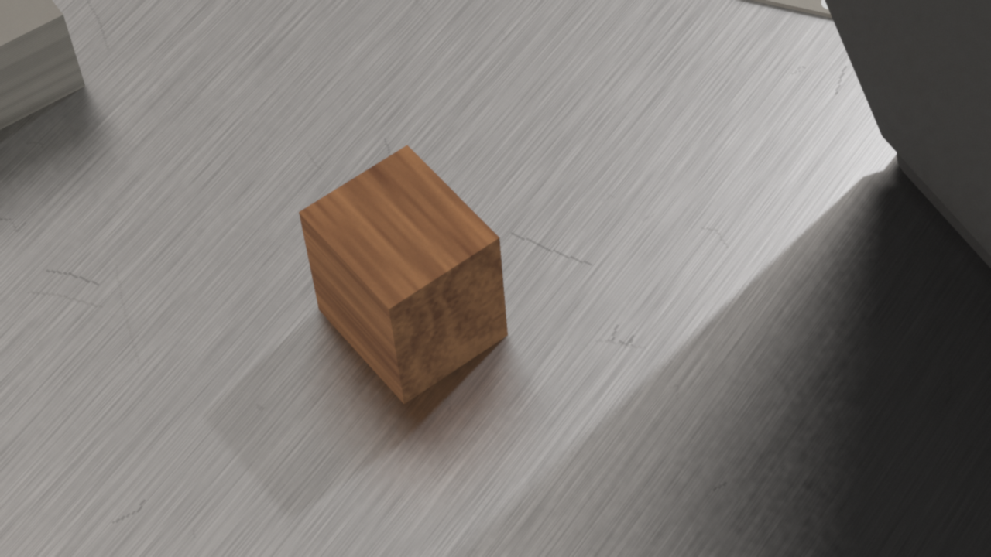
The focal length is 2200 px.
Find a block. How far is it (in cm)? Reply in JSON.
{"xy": [406, 272], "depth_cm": 51.8}
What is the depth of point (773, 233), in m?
0.57
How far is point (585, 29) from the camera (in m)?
0.62
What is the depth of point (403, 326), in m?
0.52
